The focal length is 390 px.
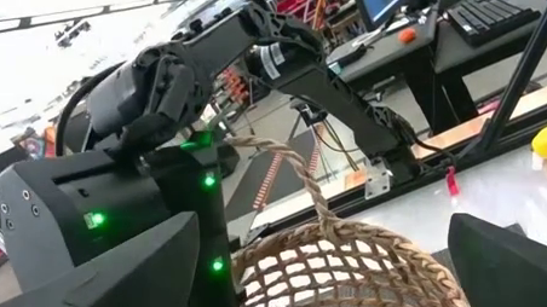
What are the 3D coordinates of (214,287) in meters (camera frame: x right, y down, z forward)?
(-0.038, 0.087, 0.254)

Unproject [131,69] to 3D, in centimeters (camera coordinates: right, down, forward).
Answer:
(-9.0, -5.3, 25.4)

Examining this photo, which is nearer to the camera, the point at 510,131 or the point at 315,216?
the point at 510,131

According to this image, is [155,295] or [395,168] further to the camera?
[395,168]

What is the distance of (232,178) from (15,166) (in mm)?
4187

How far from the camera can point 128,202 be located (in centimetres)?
21.2

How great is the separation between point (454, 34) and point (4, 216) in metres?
1.186

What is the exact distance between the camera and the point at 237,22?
378mm

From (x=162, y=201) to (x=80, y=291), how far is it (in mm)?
174

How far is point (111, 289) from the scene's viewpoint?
0.214ft

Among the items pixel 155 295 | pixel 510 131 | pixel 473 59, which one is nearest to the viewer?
pixel 155 295

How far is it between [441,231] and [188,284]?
529mm

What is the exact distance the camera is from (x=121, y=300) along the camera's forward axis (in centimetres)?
6.8

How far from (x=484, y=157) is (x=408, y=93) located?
0.471 meters

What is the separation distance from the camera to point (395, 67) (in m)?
1.020

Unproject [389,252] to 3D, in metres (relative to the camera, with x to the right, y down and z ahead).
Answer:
(0.098, 0.084, 0.326)

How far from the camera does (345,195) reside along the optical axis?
2.559ft

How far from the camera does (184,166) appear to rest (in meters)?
0.252

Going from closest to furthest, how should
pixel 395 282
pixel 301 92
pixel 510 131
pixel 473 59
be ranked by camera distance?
1. pixel 395 282
2. pixel 301 92
3. pixel 510 131
4. pixel 473 59

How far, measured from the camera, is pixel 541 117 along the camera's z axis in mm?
623

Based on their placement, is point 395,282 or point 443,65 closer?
point 395,282

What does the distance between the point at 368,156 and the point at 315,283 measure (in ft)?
1.082

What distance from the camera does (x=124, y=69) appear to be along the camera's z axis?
0.260 metres
